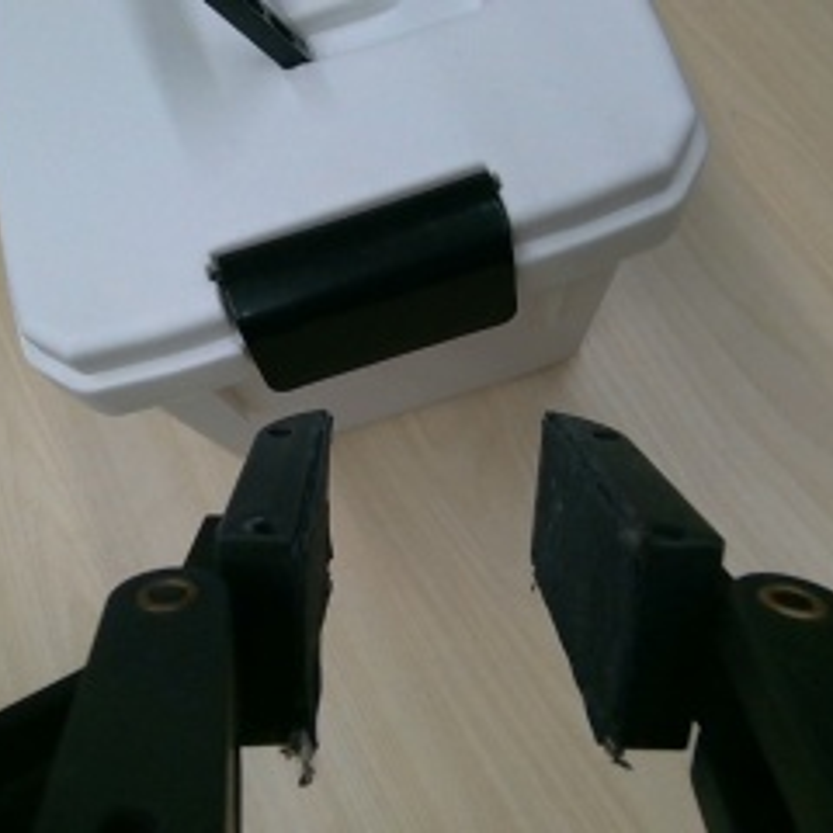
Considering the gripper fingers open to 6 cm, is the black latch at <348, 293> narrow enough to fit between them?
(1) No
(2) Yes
2
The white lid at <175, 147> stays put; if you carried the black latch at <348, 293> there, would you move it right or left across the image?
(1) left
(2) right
1
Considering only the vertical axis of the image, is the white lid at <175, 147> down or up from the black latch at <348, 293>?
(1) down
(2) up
2
